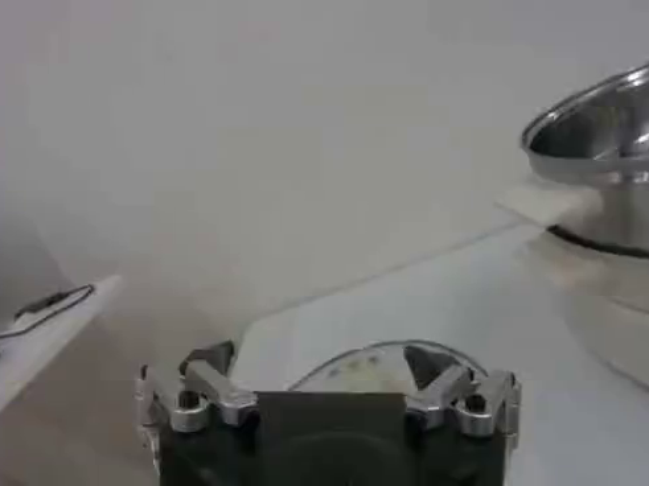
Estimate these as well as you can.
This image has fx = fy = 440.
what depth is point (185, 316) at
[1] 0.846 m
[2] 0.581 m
1
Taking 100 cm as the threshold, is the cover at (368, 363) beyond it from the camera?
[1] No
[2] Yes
1
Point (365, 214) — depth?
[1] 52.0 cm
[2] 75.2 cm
2
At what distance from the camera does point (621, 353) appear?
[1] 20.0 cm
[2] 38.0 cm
2
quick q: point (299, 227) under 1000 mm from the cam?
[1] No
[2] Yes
2
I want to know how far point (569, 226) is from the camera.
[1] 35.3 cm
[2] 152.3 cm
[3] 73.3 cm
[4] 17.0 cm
1
